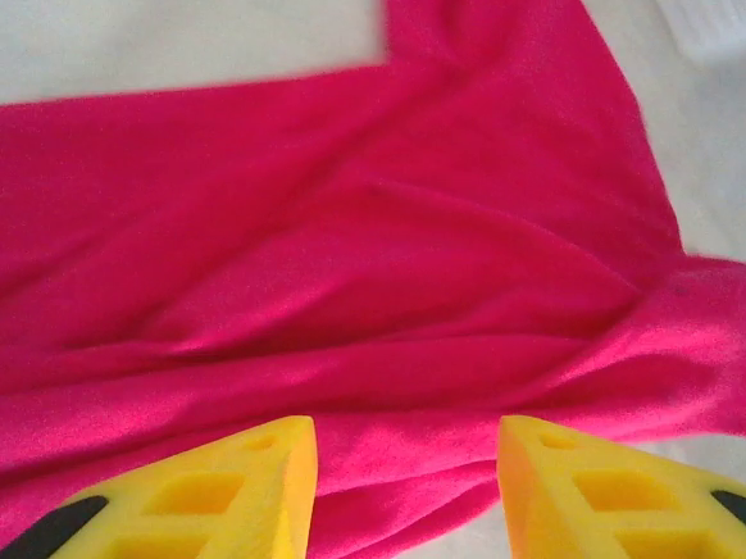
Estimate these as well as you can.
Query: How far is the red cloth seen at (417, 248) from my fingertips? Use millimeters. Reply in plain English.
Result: roughly 160 millimetres
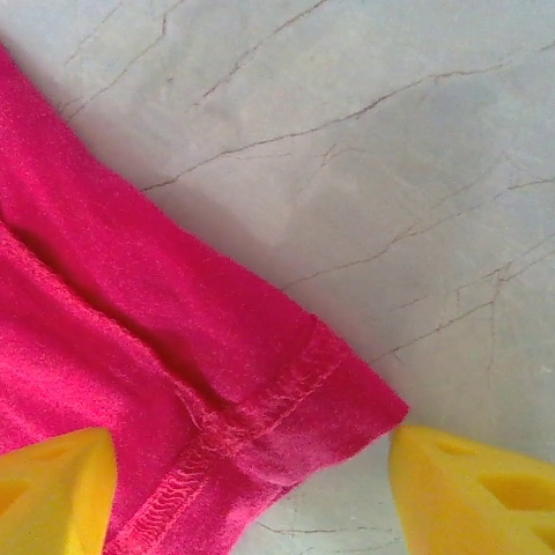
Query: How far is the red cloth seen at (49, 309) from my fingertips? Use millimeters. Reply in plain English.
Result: roughly 59 millimetres
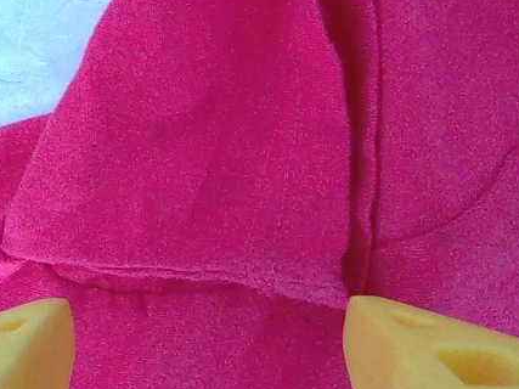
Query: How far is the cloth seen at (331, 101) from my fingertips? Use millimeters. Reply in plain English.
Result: roughly 62 millimetres
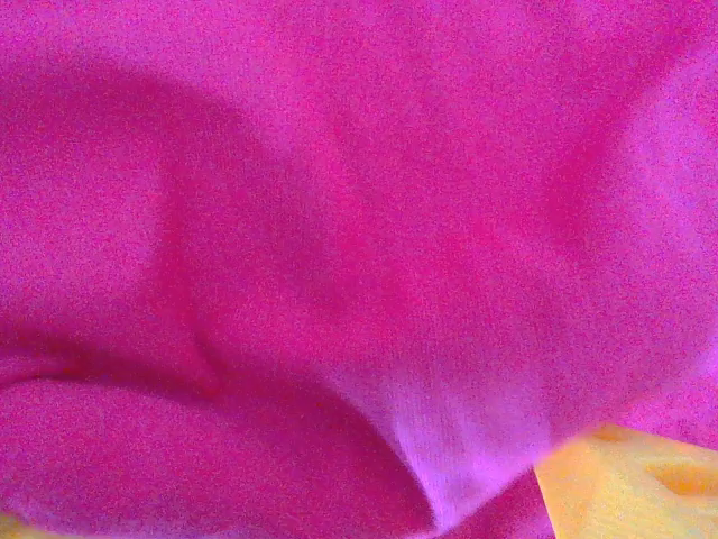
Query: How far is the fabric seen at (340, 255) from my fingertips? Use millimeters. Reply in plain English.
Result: roughly 40 millimetres
